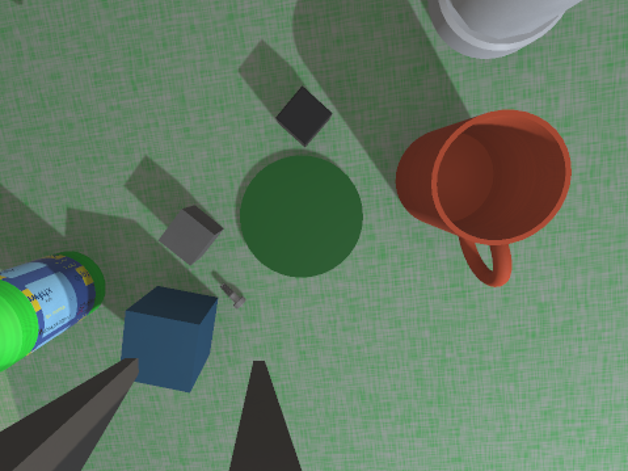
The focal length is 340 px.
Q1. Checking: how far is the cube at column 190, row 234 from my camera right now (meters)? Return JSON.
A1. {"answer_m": 0.244}

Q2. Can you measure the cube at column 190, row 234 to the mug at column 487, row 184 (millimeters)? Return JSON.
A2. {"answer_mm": 227}

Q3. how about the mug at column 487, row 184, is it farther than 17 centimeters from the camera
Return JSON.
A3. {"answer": true}

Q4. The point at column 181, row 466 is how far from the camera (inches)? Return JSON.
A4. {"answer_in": 12.4}

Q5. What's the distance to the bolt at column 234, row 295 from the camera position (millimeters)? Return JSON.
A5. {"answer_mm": 277}

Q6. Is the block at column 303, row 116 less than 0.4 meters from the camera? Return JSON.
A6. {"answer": true}

